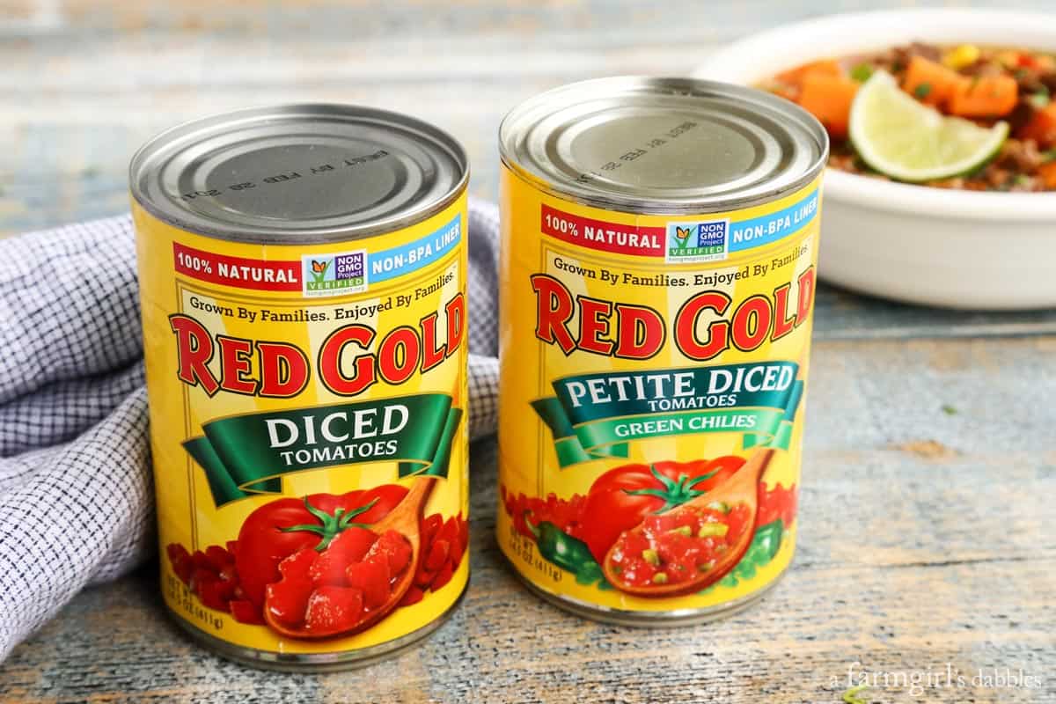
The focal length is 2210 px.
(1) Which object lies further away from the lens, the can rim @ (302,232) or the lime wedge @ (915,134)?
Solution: the lime wedge
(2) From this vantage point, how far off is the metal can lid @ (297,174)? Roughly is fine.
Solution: 0.51 meters
